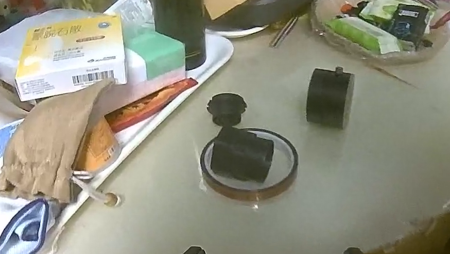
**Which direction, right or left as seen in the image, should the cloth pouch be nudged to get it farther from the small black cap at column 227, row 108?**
left

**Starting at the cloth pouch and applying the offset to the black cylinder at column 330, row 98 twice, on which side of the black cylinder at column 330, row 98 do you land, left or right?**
right

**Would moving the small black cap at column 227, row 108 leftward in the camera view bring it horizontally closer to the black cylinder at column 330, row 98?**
no

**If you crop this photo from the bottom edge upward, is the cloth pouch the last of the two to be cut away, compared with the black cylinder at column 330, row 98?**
no

